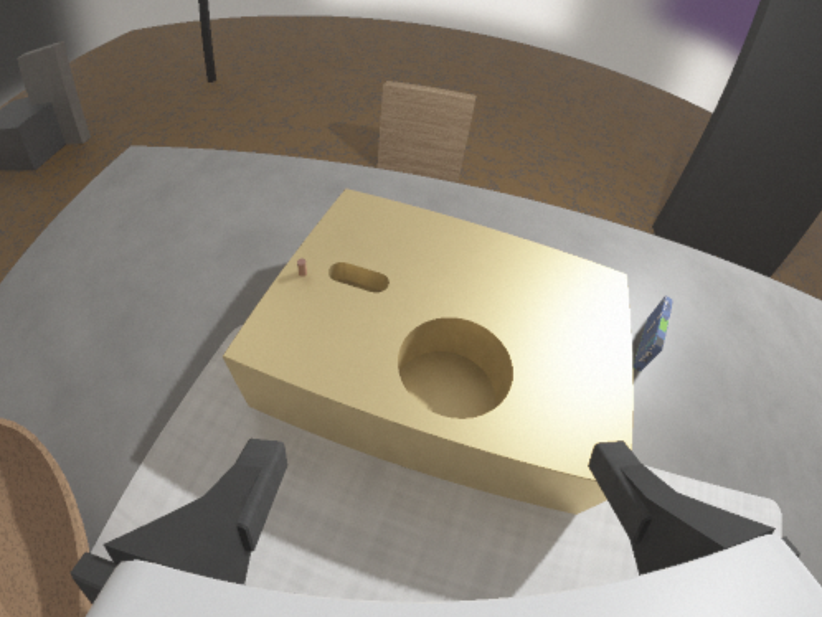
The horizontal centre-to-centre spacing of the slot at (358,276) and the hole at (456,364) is 7 centimetres.
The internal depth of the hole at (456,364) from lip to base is 3 centimetres.
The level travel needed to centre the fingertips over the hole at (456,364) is 7 centimetres.
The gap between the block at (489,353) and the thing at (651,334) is 3 centimetres.
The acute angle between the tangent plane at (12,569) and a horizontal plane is 0°.
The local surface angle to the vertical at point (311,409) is 0°.
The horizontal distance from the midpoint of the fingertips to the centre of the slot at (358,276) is 12 centimetres.
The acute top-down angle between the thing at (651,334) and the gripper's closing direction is 55°.
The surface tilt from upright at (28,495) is 58°.
